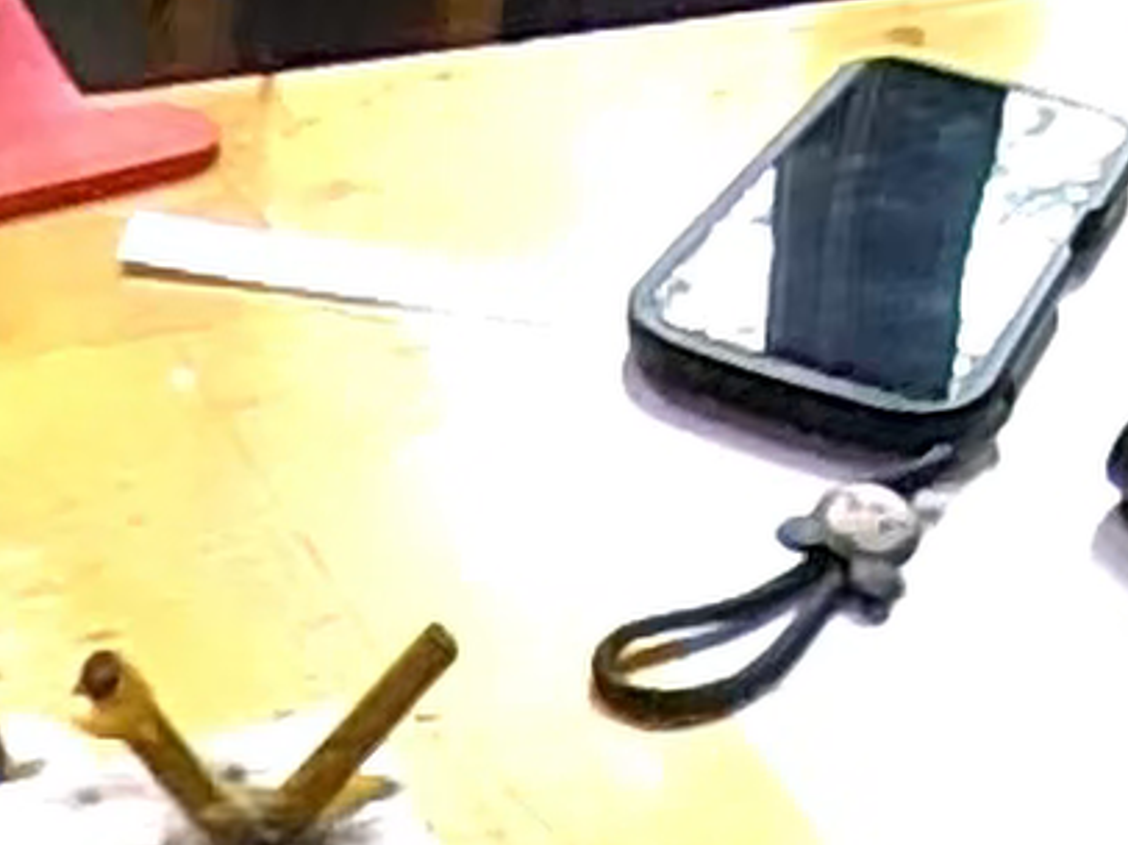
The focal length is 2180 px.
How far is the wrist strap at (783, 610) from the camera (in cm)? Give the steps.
Edge pixels: (611, 717), (935, 506)
True size ≈ 7.2 cm
Size in the image = sqrt((935 - 611)^2 + (717 - 506)^2) = 387 px
Distance from the camera = focal length * true size / size in the image = 2180 * 7.2 / 387 = 40.6 cm
